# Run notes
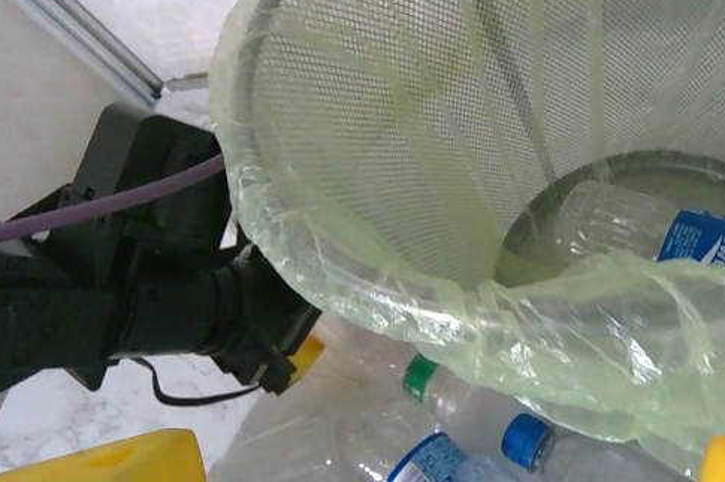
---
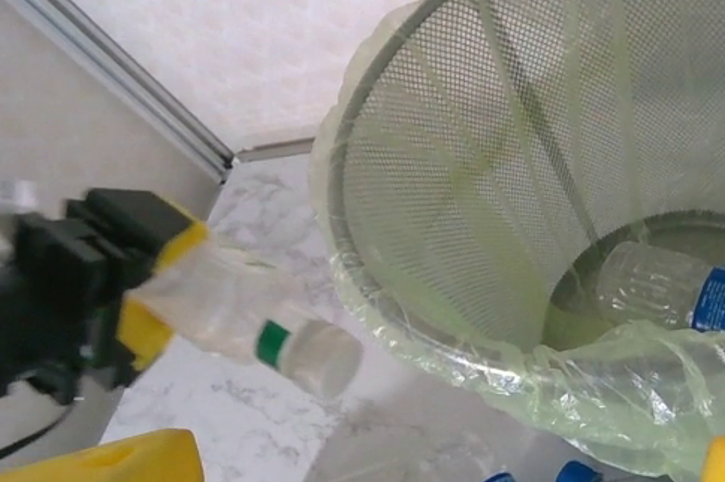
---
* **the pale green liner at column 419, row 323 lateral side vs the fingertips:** Left.
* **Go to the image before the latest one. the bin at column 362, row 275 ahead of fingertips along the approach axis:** 0.068m.
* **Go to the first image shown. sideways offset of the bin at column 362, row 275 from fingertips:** 0.024m to the left.
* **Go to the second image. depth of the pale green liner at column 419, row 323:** 0.210m.
